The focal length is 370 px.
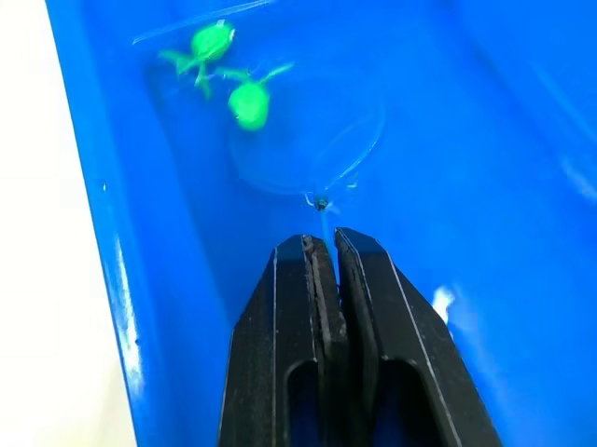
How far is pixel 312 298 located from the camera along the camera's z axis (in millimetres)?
67

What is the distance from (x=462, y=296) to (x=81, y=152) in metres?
0.143

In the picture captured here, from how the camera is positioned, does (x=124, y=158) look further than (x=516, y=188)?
No

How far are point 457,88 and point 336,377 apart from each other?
0.163 m

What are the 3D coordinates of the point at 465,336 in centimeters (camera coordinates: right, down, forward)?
(6.5, 4.5, 14.1)

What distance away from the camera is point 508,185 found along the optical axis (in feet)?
0.524

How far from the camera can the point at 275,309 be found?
0.207 feet

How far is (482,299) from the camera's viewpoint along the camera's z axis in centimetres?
14.5

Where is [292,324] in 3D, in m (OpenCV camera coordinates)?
(-0.001, 0.017, 0.061)

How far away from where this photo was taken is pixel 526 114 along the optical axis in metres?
0.172

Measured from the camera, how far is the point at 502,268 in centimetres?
14.8

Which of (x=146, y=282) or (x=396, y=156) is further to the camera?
(x=396, y=156)

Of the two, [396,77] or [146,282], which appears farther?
[396,77]

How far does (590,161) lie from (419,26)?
0.104 meters

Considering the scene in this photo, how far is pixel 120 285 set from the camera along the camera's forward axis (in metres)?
0.087

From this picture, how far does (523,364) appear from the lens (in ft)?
0.446

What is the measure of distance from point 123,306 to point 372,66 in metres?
0.157
